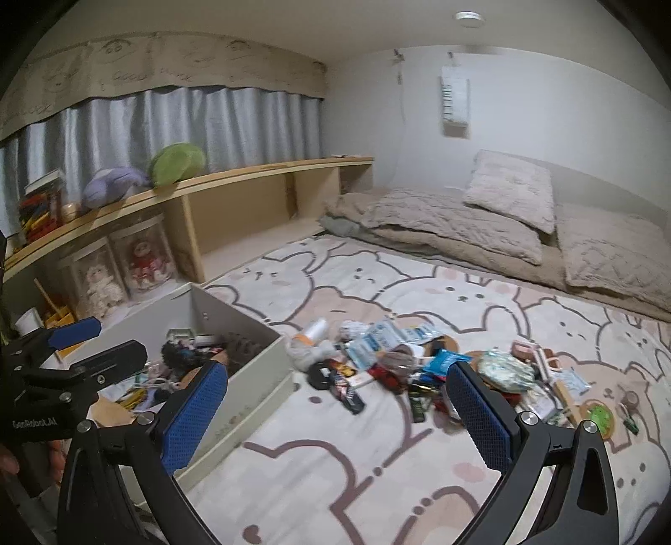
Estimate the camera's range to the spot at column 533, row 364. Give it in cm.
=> 36.6
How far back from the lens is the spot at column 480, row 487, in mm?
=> 216
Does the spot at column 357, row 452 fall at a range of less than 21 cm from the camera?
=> no
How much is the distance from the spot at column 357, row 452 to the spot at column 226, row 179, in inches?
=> 27.4
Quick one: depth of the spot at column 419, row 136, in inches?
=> 42.5
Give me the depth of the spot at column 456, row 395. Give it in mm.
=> 96
